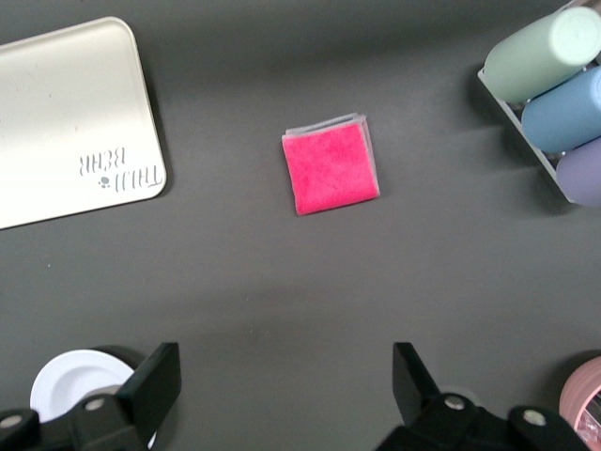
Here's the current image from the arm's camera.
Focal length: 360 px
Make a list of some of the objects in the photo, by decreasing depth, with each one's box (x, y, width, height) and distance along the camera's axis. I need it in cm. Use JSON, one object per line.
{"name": "white round dish", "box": [30, 350, 103, 73], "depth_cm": 60.1}
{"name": "white tray", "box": [0, 18, 166, 210], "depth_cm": 55.7}
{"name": "pink folded cloth", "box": [283, 114, 96, 101], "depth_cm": 50.8}
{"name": "white tray", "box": [478, 69, 95, 134], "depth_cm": 47.8}
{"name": "pink round container", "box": [560, 357, 41, 94], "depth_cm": 47.0}
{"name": "purple cup", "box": [557, 137, 44, 70], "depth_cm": 40.9}
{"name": "blue cup", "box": [521, 67, 80, 86], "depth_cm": 37.9}
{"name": "green cup", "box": [484, 7, 117, 96], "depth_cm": 33.9}

